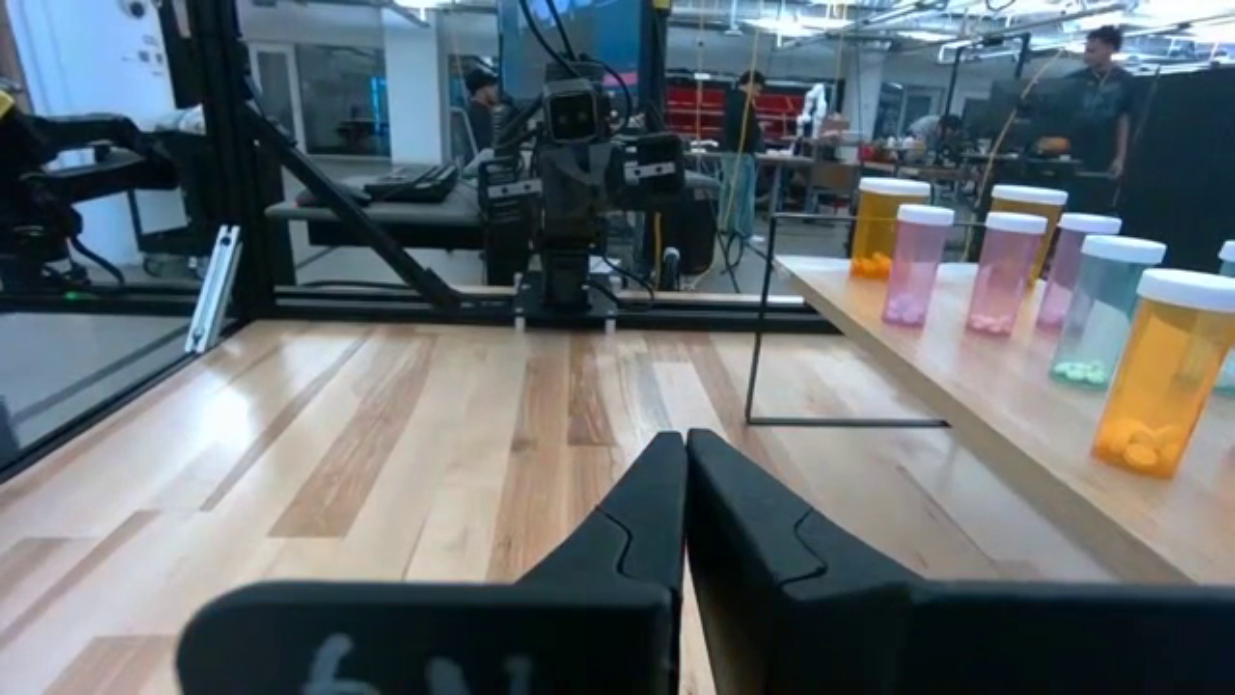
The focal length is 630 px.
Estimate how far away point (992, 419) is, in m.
0.23
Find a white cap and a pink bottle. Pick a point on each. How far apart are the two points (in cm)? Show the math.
White cap: pixel (1125, 250), depth ≈ 24.8 cm
Pink bottle: pixel (923, 222), depth ≈ 33.8 cm
Gap across the image ≈ 4.8 cm
Depth gap = 33.8 - 24.8 = 9.0 cm
Straight-line distance = √(gap across the image² + depth gap²) = √(4.8² + 9.0²) = 10.2 cm
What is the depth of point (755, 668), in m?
0.07
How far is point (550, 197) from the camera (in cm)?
55.8
